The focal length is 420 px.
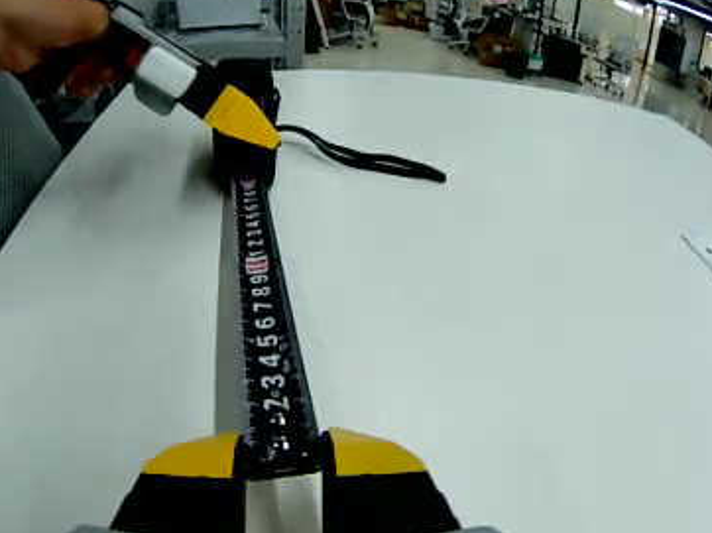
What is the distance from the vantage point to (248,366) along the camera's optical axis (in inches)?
5.41

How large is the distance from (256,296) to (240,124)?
13.8 cm

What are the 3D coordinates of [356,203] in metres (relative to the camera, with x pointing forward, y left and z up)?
(0.293, -0.001, 0.045)

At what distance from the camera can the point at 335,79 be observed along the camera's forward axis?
53.9 centimetres

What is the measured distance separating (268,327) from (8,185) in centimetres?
28.3

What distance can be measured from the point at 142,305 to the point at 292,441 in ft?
0.41

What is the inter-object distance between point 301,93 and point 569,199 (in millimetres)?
331

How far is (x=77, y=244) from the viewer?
22.3 centimetres

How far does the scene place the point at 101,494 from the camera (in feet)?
0.39

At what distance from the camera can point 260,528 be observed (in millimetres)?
125

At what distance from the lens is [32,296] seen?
0.602 ft

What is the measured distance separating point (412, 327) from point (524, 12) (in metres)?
5.50

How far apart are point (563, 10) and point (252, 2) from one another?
5785 mm

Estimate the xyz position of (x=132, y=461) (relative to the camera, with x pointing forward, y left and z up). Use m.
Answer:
(0.133, 0.084, -0.079)

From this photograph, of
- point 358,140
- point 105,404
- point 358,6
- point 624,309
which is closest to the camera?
point 105,404

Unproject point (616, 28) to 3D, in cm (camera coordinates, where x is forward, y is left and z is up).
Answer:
(434.0, -390.3, 320.2)

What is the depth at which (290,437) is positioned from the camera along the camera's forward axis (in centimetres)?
11.7

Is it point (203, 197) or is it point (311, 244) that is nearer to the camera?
point (311, 244)

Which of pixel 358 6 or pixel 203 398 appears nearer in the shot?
pixel 203 398

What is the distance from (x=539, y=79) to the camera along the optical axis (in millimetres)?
4228

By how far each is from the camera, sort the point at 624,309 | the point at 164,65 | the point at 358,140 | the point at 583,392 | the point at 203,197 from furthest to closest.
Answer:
the point at 358,140 → the point at 203,197 → the point at 624,309 → the point at 164,65 → the point at 583,392

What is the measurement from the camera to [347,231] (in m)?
0.27
